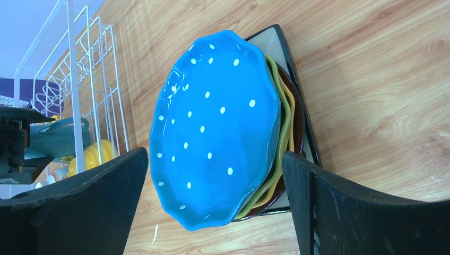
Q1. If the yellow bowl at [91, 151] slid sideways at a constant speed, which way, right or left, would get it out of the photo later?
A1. right

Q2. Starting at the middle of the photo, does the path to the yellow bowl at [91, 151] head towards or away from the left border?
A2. towards

